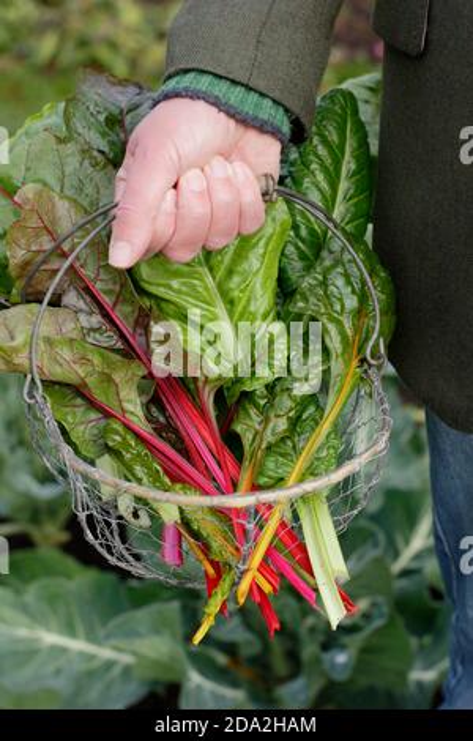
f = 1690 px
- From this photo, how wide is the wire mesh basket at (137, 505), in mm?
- about 243 millimeters
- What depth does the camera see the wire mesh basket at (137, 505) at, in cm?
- about 122.1 centimeters
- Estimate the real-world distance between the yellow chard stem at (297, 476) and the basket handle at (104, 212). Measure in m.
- about 0.242 meters
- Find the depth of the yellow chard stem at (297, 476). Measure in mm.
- about 1238 millimeters
